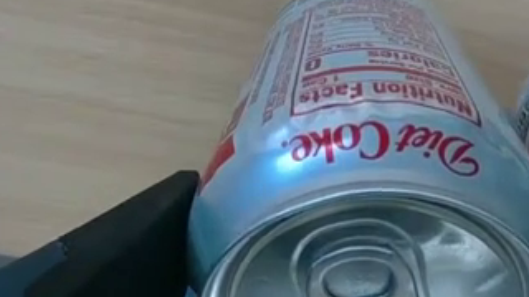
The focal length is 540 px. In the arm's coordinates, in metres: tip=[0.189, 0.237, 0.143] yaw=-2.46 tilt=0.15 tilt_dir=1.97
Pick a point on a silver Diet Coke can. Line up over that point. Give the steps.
Silver Diet Coke can: pixel (369, 251)
Going straight down, the gripper lands at: (375, 201)
Offset right in the picture ≈ -0.003 m
Offset up in the picture ≈ 0.013 m, ignoring height (the point only appears below the landing spot because of the viewpoint)
Picture right, in the arm's axes = (cos(yaw), sin(yaw)) = (cos(-2.46), sin(-2.46)) = (-0.777, -0.630)
Picture up, in the arm's axes = (-sin(yaw), cos(yaw)) = (0.630, -0.777)
Move = offset right × picture right + offset up × picture up = -0.003 × (-0.777, -0.630) + 0.013 × (0.630, -0.777) = (0.011, -0.008) m
Target = tip + move = (0.189, 0.237) + (0.011, -0.008) = (0.200, 0.229) m
Length of the move = √(0.011² + (-0.008)²) = 0.014 m
Lined up before the move (within 0.02 m)? 0.014 < 0.02, so yes
